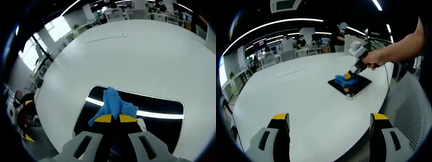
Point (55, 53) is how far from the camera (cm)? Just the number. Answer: 323.8
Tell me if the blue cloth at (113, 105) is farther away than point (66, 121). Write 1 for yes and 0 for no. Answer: 0
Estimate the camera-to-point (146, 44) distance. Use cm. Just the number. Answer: 22.7
